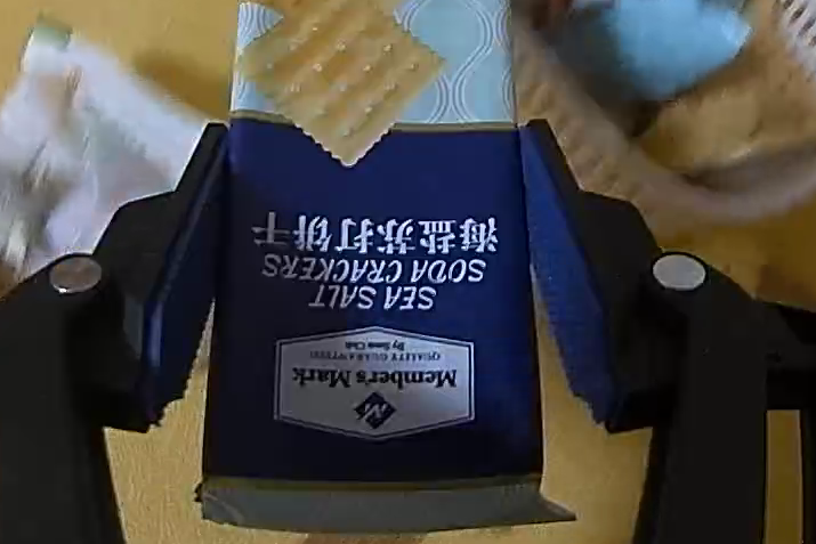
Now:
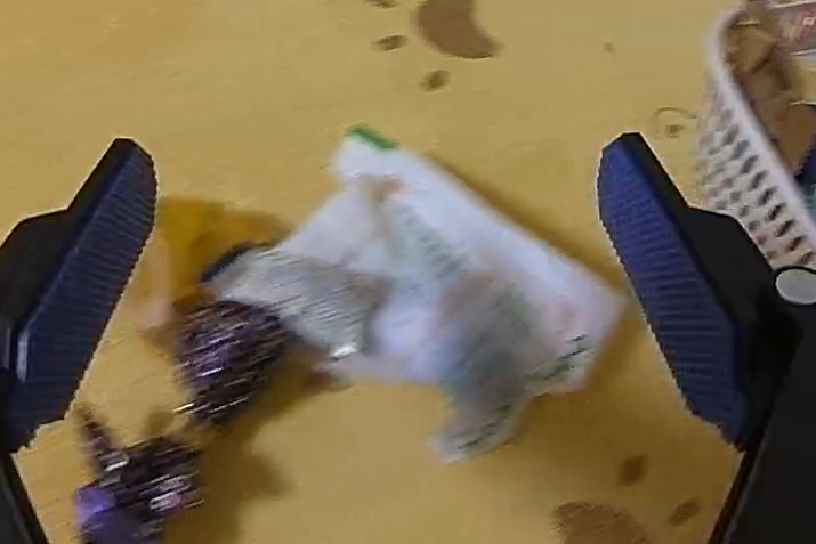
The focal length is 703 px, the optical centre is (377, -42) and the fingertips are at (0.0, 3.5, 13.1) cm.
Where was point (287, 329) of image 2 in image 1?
out of view
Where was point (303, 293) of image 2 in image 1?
out of view
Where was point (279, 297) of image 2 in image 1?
out of view
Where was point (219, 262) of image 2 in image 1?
out of view
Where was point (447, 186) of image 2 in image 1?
[123, 75]
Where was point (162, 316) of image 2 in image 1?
out of view
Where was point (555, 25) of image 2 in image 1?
out of view
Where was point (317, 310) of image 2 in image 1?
out of view
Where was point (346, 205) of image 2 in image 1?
[21, 105]
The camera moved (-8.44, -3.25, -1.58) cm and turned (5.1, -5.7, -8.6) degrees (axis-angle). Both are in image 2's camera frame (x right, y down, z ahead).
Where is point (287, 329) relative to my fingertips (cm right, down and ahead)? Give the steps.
In image 1: out of view, so can't triangulate
Estimated depth ~ 18.0 cm
Right of the camera ~ -2.6 cm
Down from the camera ~ 10.6 cm
From the fingertips = (right, down, depth) - fingertips = (-2.6, 10.6, 18.0) - (0.0, 3.5, 13.1) = (-2.6, 7.1, 4.9) cm
Between the fingers? no
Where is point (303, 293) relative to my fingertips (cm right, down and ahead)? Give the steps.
In image 1: out of view, so can't triangulate
Estimated depth ~ 18.7 cm
Right of the camera ~ -2.2 cm
Down from the camera ~ 9.7 cm
From the fingertips = (right, down, depth) - fingertips = (-2.2, 9.7, 18.7) - (0.0, 3.5, 13.1) = (-2.2, 6.2, 5.6) cm
Between the fingers? no
